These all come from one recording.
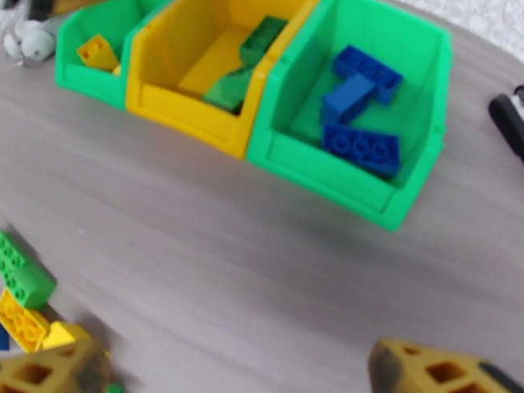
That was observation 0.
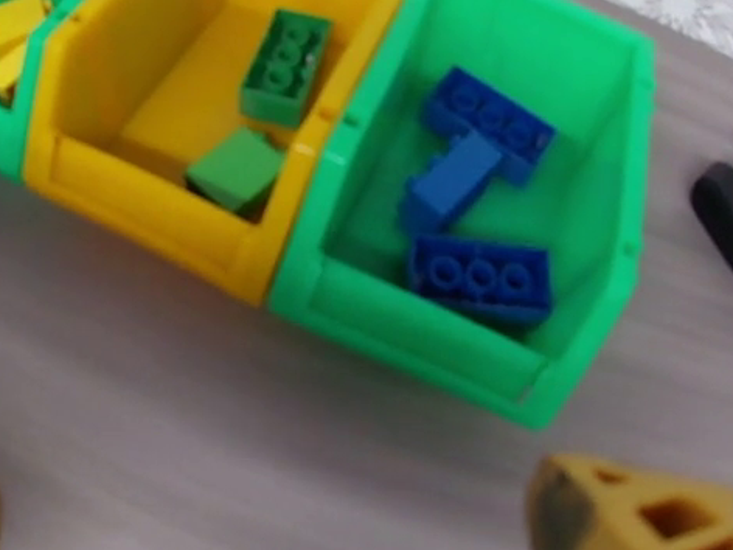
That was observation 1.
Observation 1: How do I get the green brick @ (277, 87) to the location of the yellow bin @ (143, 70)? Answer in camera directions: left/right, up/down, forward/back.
Left: 0.067 m, up: 0.011 m, forward: 0.008 m.
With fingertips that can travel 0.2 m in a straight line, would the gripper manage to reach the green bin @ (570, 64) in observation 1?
No.
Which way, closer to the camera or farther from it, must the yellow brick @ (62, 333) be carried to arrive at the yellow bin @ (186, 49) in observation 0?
Farther.
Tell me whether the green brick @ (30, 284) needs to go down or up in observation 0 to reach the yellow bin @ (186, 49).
Up.
